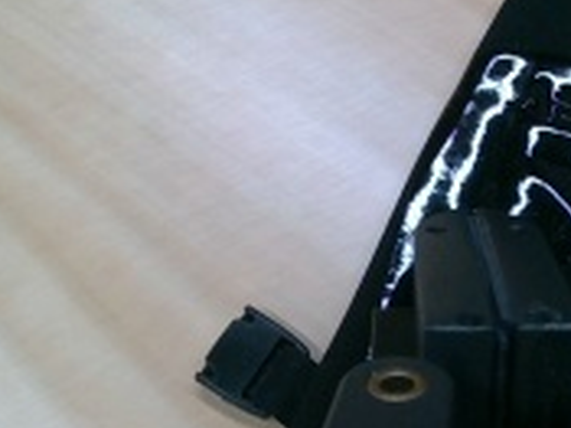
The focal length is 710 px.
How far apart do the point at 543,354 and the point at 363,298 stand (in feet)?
0.144

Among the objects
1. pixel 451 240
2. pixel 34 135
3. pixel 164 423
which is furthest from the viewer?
pixel 34 135

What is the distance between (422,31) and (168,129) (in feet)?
0.171

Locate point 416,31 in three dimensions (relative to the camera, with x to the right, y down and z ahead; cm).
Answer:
(2.6, -3.6, 13.8)

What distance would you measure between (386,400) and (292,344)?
0.164ft

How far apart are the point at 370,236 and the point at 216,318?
28mm

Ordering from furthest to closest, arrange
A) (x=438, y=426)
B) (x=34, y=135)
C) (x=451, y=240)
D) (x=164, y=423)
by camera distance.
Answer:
(x=34, y=135) → (x=164, y=423) → (x=451, y=240) → (x=438, y=426)

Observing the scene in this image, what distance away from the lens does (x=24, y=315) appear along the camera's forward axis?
0.123 metres

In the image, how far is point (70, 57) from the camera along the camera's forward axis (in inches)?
5.70

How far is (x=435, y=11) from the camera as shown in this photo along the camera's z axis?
14.0 centimetres

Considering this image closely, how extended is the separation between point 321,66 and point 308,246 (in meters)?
0.037

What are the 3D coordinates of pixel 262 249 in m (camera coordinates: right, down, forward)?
(-0.003, 0.006, 0.123)

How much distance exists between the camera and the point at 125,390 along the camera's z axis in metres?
0.116

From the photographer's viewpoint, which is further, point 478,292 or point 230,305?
point 230,305

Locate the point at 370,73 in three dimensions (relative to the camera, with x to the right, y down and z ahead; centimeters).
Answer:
(1.7, -2.7, 13.5)

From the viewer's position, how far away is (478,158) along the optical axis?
11.1 cm

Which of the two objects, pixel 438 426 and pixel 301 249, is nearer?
pixel 438 426

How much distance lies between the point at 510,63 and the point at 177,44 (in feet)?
0.210

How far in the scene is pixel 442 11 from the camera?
0.140 metres

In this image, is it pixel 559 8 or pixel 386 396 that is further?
pixel 559 8

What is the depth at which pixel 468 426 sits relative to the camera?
0.072 meters

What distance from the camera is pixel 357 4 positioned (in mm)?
142

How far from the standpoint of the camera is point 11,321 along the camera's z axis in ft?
0.405
